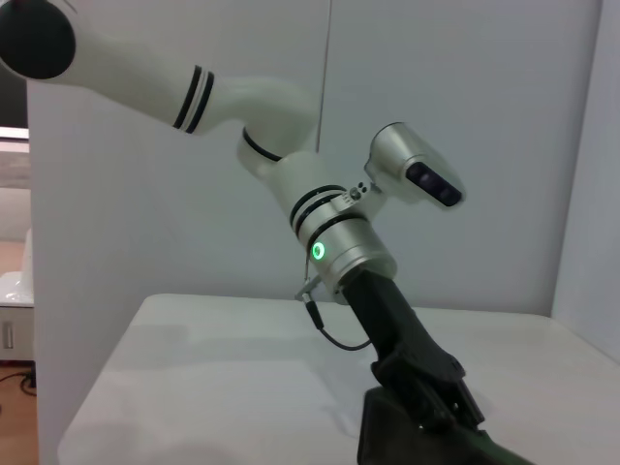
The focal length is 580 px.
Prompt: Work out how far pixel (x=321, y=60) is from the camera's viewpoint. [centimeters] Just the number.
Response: 78

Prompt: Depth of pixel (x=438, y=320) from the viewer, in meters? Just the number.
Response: 0.83

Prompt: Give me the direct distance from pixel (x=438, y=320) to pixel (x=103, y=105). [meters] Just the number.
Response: 0.54

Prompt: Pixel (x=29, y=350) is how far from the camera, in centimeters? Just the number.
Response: 206

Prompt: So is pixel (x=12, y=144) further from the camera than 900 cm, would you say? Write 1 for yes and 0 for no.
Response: 0

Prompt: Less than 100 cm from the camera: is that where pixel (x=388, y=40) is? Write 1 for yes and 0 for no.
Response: 1

